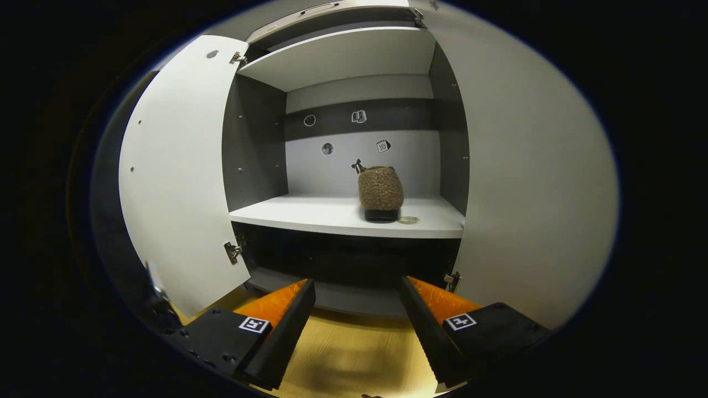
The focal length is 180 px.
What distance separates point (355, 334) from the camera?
1.043ft

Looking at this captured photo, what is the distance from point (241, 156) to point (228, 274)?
13.17 inches

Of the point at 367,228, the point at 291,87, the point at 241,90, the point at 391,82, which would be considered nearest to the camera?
the point at 367,228

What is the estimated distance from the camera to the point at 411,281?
0.430ft

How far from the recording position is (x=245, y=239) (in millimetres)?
385

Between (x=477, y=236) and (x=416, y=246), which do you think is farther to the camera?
(x=416, y=246)

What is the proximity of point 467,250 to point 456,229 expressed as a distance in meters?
0.039

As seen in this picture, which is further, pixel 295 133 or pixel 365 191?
pixel 295 133

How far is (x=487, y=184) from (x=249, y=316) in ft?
0.772

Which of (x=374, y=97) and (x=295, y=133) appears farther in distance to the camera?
(x=295, y=133)

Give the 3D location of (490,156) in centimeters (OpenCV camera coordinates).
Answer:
(13.3, -5.3, 13.0)

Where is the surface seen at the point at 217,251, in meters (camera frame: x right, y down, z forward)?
(-0.307, 0.122, 0.289)

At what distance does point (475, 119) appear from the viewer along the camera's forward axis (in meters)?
0.147

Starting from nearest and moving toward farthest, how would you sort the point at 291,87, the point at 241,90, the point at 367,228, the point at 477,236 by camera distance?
the point at 477,236 < the point at 367,228 < the point at 241,90 < the point at 291,87

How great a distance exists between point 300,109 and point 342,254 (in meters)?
0.559

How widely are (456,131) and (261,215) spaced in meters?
0.440

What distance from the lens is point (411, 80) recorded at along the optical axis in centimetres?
39.9

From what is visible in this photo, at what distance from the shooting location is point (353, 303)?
11.98 inches

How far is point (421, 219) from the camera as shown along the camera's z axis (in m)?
0.275

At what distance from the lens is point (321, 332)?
323 millimetres

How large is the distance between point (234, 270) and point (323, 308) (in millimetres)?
238

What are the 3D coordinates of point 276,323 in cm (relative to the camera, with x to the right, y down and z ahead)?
(-4.5, 7.7, 7.0)

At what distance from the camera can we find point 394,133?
46.1 centimetres
